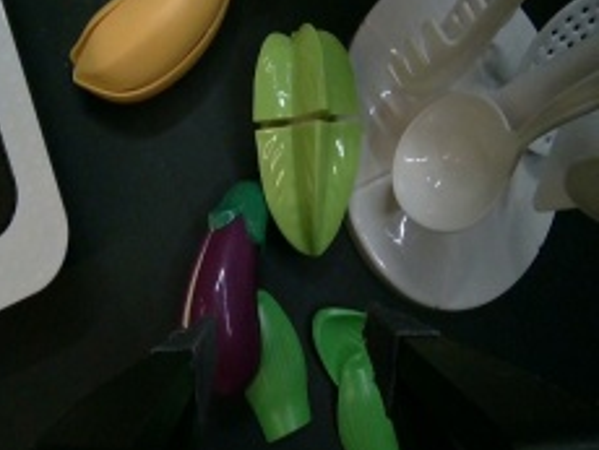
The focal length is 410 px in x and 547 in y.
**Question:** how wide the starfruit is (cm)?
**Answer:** 4.8 cm

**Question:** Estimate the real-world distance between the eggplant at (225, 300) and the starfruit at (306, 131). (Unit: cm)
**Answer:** 6.5 cm

